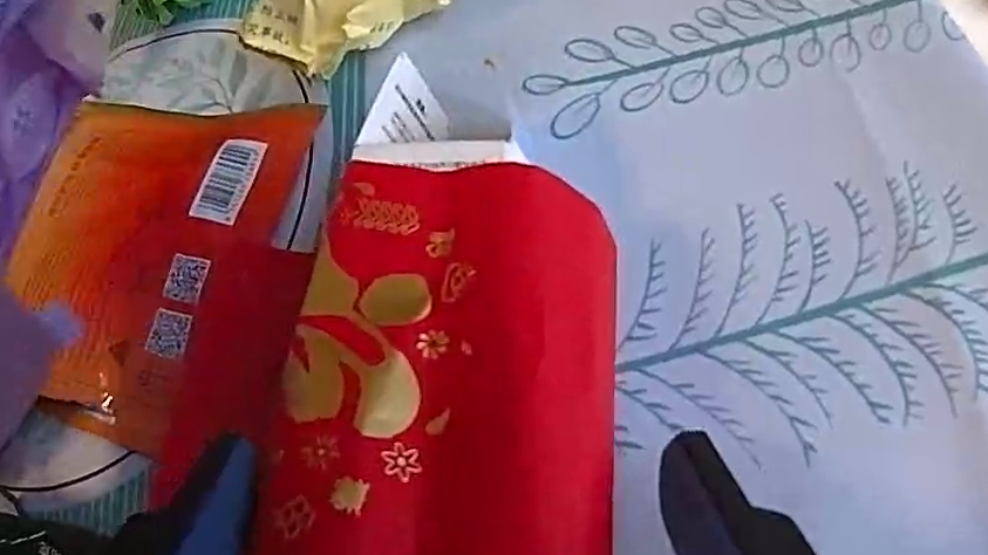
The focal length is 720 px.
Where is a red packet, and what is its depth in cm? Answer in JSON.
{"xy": [440, 440], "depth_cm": 11.2}
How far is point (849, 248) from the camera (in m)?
0.142
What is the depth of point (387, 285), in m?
0.126
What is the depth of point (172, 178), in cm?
20.7
